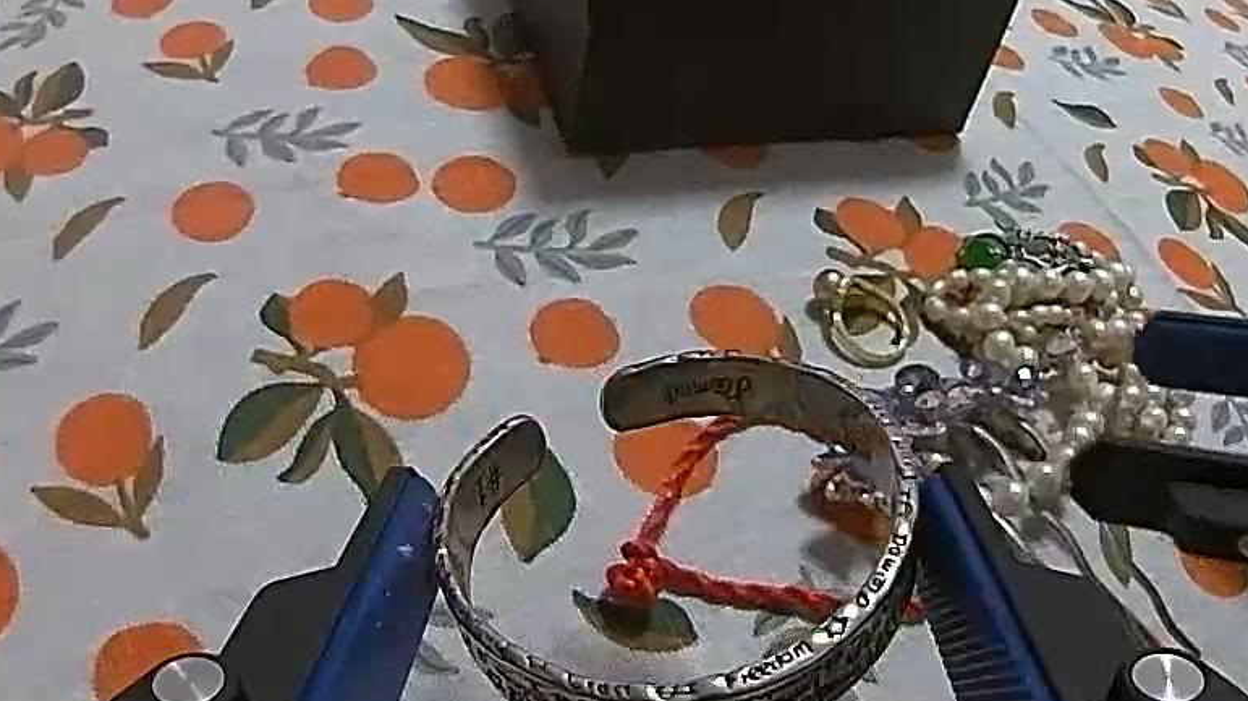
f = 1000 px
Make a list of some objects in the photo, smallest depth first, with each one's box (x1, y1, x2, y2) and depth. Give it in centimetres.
- red string bracelet: [602, 416, 843, 620], 16.8 cm
- pearl necklace: [921, 230, 1193, 528], 23.0 cm
- gold ring: [811, 266, 921, 369], 24.0 cm

